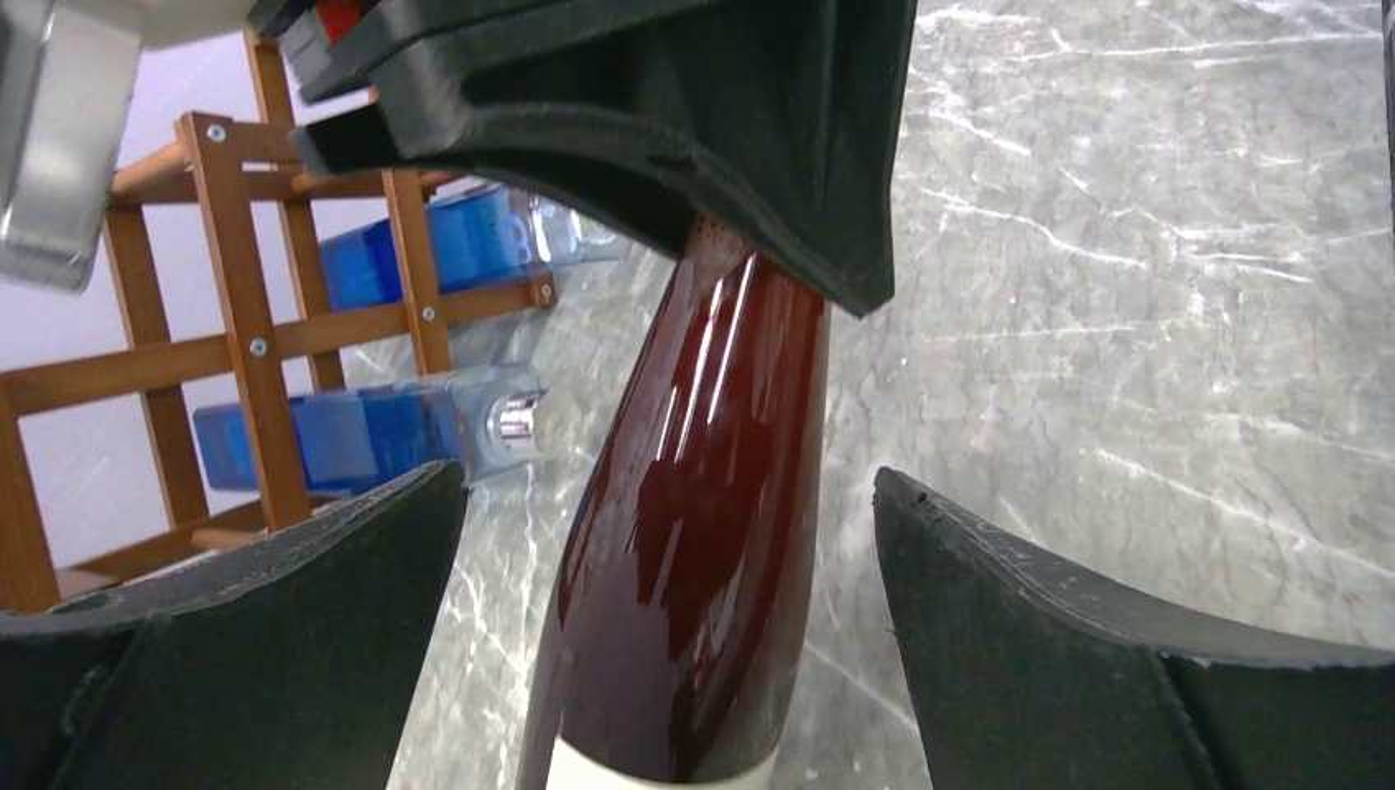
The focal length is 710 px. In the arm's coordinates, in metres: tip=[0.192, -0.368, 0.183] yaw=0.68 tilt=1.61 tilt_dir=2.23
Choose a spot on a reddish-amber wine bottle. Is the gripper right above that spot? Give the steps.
Reddish-amber wine bottle: pixel (670, 645)
Going straight down, the gripper lands at: (689, 504)
Error right in the image ≈ -0.015 m
Error up in the image ≈ -0.021 m
Image right, in the arm's axes = (cos(yaw), sin(yaw)) = (cos(0.68), sin(0.68)) = (0.778, 0.629)
Image up, in the arm's axes = (-sin(yaw), cos(yaw)) = (-0.629, 0.778)
Move = error right × image right + error up × image up = -0.015 × (0.778, 0.629) + (-0.021) × (-0.629, 0.778) = (0.002, -0.026) m
New position = tip + move = (0.192, -0.368) + (0.002, -0.026) = (0.194, -0.394) m
Distance to move = √(0.002² + (-0.026)²) = 0.026 m
Lined up (within 0.02 m)? 0.026 ≥ 0.02, so no
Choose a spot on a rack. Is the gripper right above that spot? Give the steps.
Rack: pixel (254, 341)
Going straight down, the gripper lands at: (689, 504)
Error right in the image ≈ -0.245 m
Error up in the image ≈ 0.165 m
Image right, in the arm's axes = (cos(yaw), sin(yaw)) = (cos(0.68), sin(0.68)) = (0.778, 0.629)
Image up, in the arm's axes = (-sin(yaw), cos(yaw)) = (-0.629, 0.778)
Move = error right × image right + error up × image up = -0.245 × (0.778, 0.629) + 0.165 × (-0.629, 0.778) = (-0.294, -0.026) m
New position = tip + move = (0.192, -0.368) + (-0.294, -0.026) = (-0.102, -0.394) m
Distance to move = √((-0.294)² + (-0.026)²) = 0.295 m
Lined up (within 0.02 m)? 0.295 ≥ 0.02, so no
